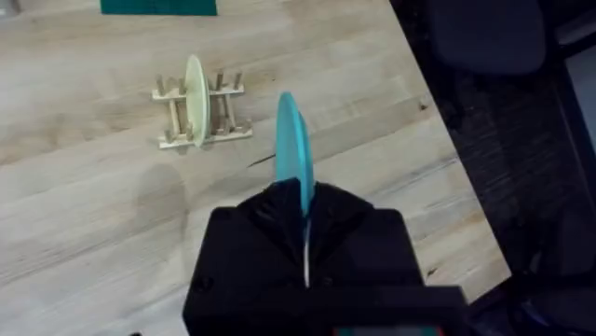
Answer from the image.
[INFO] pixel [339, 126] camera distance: 56 centimetres.
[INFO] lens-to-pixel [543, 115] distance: 202 centimetres.
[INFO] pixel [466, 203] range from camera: 61 centimetres.
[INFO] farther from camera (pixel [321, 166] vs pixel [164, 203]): Pixel [321, 166].
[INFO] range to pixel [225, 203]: 48 centimetres.
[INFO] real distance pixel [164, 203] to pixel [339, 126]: 29 centimetres.
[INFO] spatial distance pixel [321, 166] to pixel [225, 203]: 16 centimetres.
